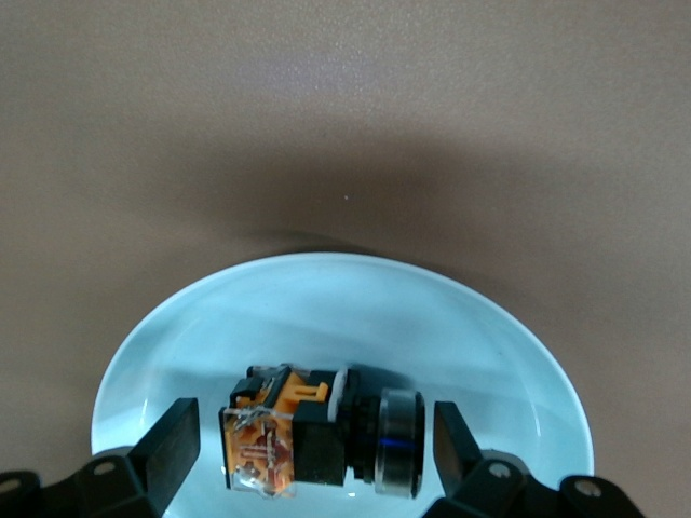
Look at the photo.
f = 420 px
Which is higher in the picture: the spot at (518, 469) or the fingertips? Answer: The fingertips
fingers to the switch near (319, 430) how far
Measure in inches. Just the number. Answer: 1.3
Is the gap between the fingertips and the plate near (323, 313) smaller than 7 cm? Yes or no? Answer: Yes
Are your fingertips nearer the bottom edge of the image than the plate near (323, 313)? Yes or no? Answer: Yes
